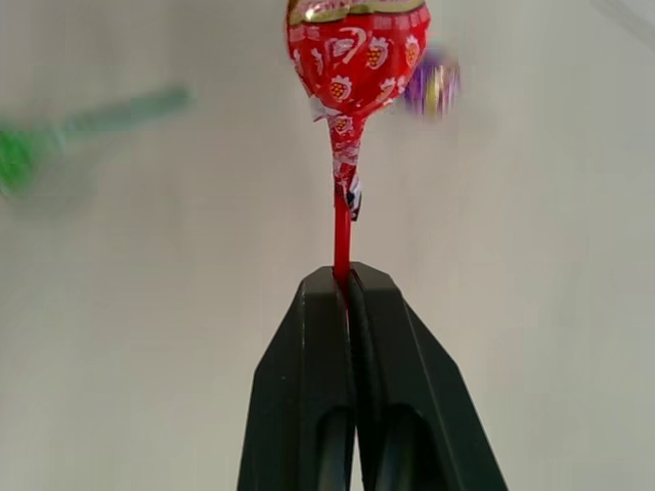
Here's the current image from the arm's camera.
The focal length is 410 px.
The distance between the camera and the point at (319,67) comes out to 86 millimeters.
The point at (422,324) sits 72 millimeters from the camera.
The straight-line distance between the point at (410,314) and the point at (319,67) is 55 millimeters.
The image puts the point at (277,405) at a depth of 60 millimeters.
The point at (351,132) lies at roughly 91 millimeters from the camera.
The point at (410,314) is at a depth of 74 millimeters.
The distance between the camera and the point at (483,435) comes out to 58 millimeters.
